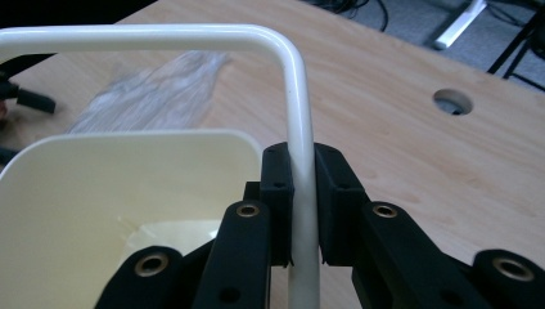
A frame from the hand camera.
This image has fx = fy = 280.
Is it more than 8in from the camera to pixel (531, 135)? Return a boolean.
true

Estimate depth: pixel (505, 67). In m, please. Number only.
1.039

